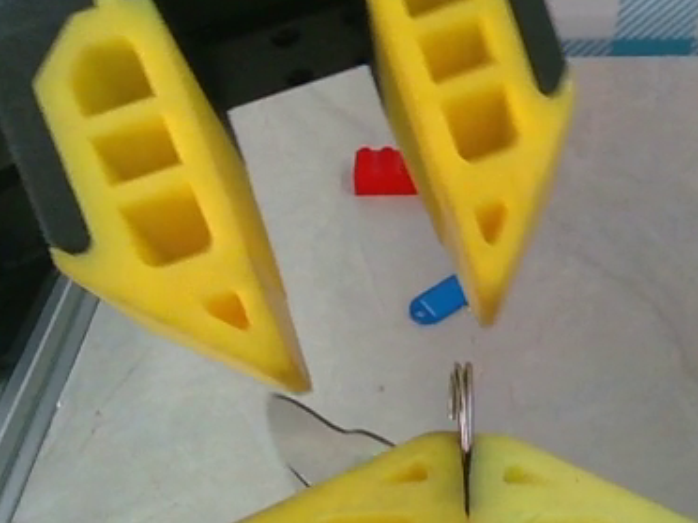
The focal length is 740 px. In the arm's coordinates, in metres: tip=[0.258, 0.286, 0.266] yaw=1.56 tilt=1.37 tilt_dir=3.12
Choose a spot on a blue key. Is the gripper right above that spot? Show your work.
Blue key: at (440, 298)
Where the gripper would land: below the picture
Offset right in the picture ≈ 0.003 m
Offset up in the picture ≈ 0.269 m
Picture right, in the arm's axes = (cos(yaw), sin(yaw)) = (cos(1.56), sin(1.56)) = (0.011, 1.000)
Picture up, in the arm's axes = (-sin(yaw), cos(yaw)) = (-1.000, 0.011)
Move = offset right × picture right + offset up × picture up = 0.003 × (0.011, 1.000) + 0.269 × (-1.000, 0.011) = (-0.269, 0.006) m
Target = tip + move = (0.258, 0.286) + (-0.269, 0.006) = (-0.011, 0.292) m
Length of the move = √((-0.269)² + 0.006²) = 0.269 m
Lined up (within 0.02 m)? 0.269 ≥ 0.02, so no
